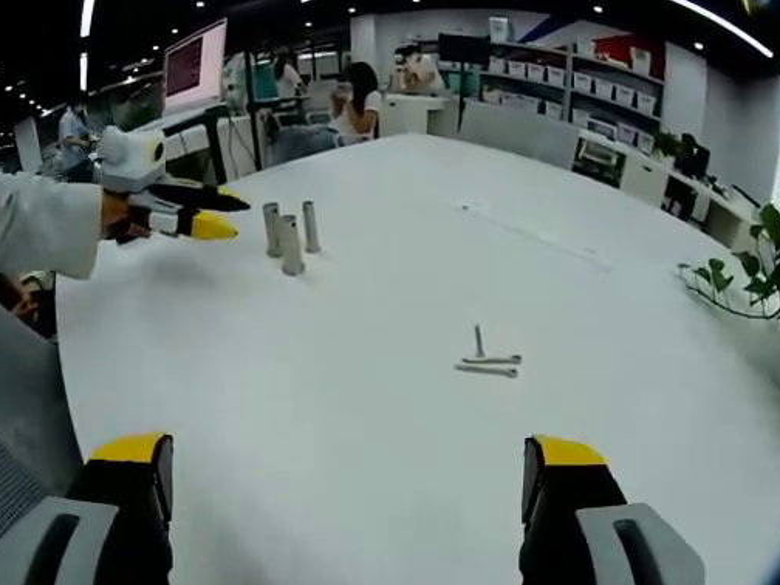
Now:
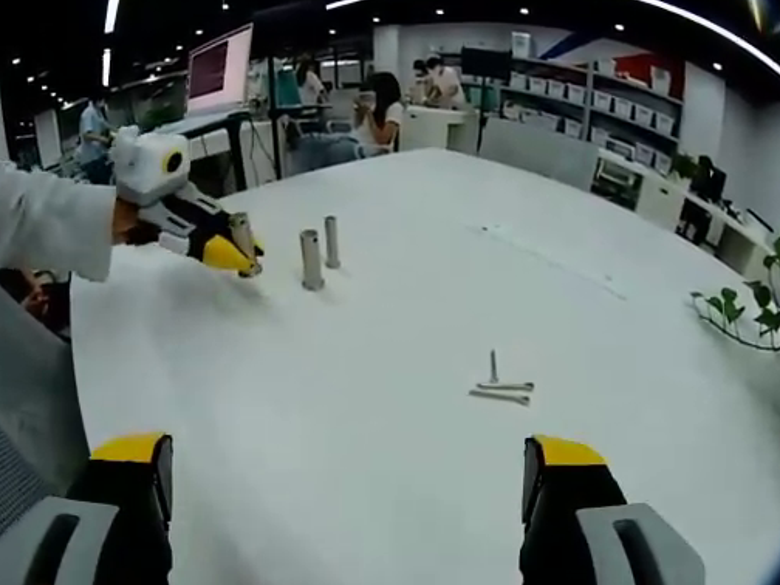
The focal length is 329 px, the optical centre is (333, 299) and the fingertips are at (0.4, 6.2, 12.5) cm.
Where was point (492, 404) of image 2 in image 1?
[478, 378]
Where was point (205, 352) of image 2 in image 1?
[192, 339]
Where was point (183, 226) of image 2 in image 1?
[170, 206]
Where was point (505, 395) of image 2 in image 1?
[492, 368]
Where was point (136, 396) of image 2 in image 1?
[127, 389]
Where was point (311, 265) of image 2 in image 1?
[291, 250]
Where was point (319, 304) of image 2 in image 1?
[303, 287]
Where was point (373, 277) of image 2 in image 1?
[355, 260]
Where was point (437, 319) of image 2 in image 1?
[419, 297]
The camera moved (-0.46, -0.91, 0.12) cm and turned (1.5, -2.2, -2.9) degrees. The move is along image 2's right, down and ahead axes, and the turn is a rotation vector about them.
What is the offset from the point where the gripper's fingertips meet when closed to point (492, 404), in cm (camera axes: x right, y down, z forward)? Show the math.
Same point in image 1: (478, 378)
Lens distortion: too large to triangulate
Estimated depth ≈ 22.5 cm
Right of the camera ≈ 12.3 cm
Down from the camera ≈ 8.2 cm
From the fingertips = (right, down, depth) − fingertips = (12.3, 8.2, 22.5) − (0.4, 6.2, 12.5) = (11.9, 2.0, 10.0) cm
Between the fingers? no
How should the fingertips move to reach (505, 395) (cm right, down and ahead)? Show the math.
Same point in image 1: (492, 368)
Lens distortion: too large to triangulate
Estimated depth ≈ 23.1 cm
Right of the camera ≈ 13.8 cm
Down from the camera ≈ 7.7 cm
From the fingertips = (right, down, depth) − fingertips = (13.8, 7.7, 23.1) − (0.4, 6.2, 12.5) = (13.4, 1.5, 10.6) cm
Between the fingers? no
